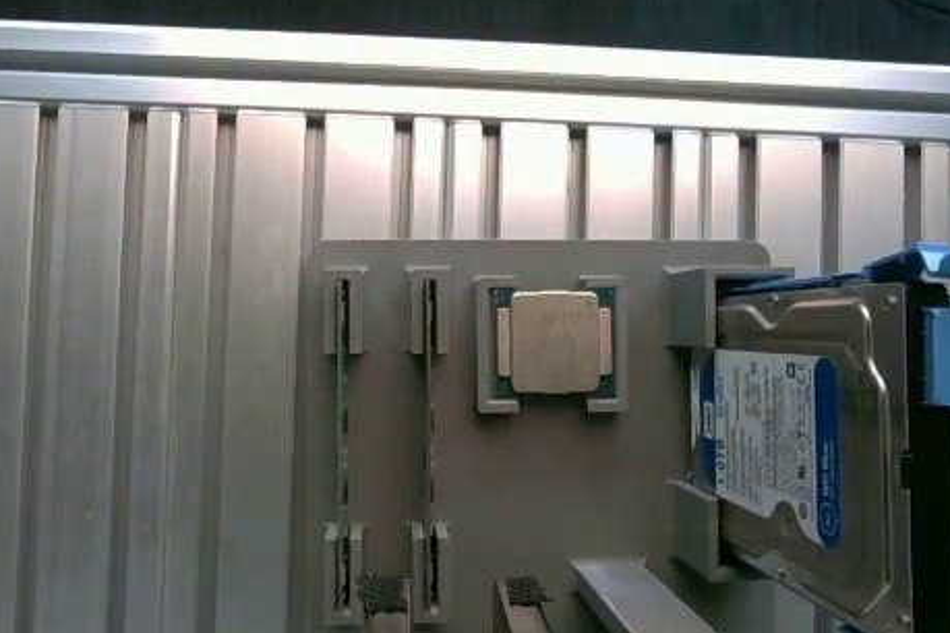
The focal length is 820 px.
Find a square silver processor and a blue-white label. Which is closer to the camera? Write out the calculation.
Square silver processor: pixel (549, 348), depth ≈ 34.7 cm
Blue-white label: pixel (766, 406), depth ≈ 28.8 cm
Comparison: 28.8 < 34.7
Answer: blue-white label
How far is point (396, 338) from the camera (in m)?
0.358
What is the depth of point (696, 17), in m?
1.270
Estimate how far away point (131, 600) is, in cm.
35.5
